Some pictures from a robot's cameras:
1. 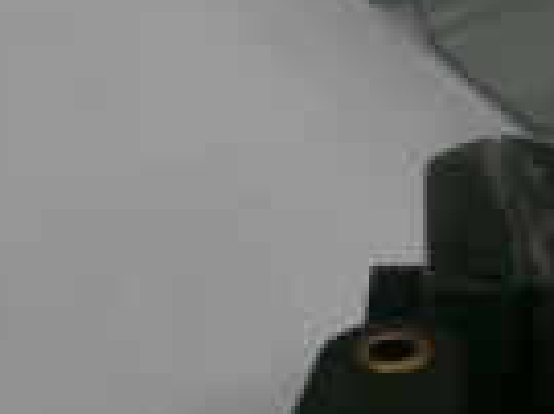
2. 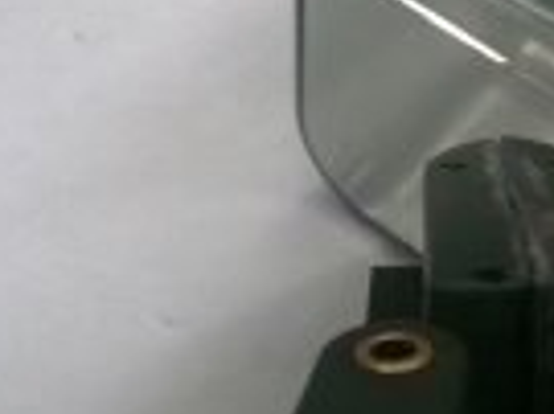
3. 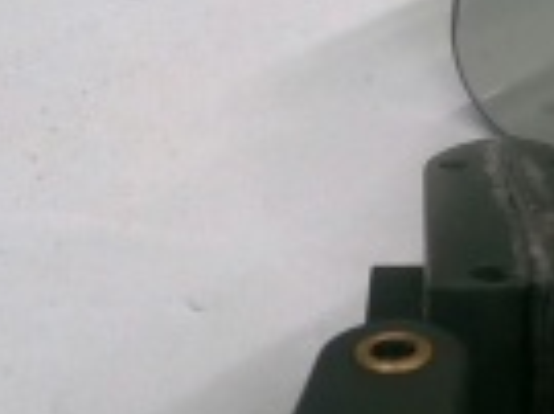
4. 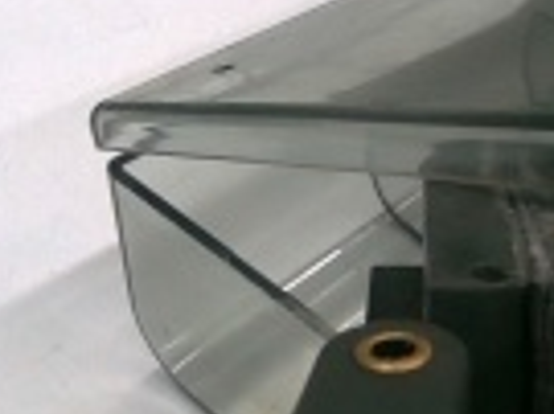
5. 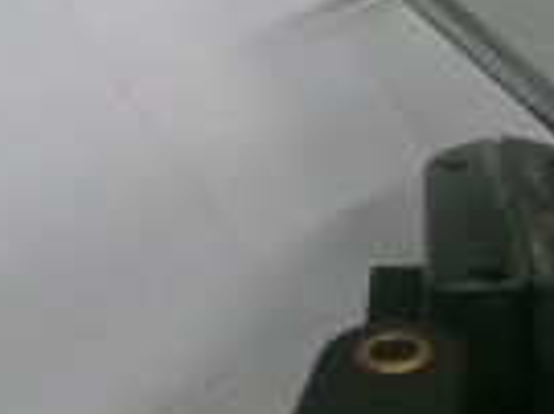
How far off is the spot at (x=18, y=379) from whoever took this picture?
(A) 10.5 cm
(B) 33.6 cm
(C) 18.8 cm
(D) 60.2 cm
(A)

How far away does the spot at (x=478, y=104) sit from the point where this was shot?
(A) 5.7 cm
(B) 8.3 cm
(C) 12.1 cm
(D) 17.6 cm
(C)

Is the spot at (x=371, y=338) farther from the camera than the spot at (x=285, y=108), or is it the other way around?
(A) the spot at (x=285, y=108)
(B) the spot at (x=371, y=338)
(A)

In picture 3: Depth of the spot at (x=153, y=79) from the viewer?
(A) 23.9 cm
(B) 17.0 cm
(B)

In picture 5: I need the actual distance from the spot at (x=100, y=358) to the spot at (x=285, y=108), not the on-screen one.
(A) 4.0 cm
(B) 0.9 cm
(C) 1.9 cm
(A)

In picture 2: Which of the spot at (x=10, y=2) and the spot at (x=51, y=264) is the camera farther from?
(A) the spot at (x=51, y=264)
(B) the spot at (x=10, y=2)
(B)

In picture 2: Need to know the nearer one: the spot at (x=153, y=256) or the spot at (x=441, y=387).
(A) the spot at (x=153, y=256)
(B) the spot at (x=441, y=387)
(B)

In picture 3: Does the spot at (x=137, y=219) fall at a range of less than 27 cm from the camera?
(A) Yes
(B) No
(A)

